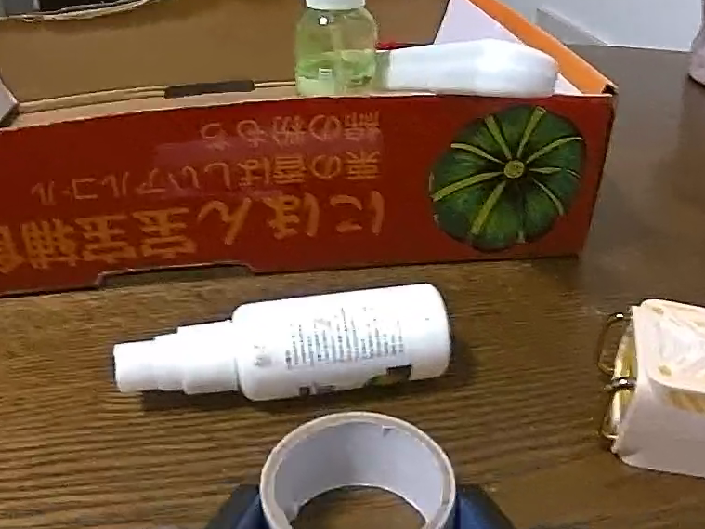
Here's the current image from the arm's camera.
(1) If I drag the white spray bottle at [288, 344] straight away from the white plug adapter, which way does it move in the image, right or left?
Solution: Left
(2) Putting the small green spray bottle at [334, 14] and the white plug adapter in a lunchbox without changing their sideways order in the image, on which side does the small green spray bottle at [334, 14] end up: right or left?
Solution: Left
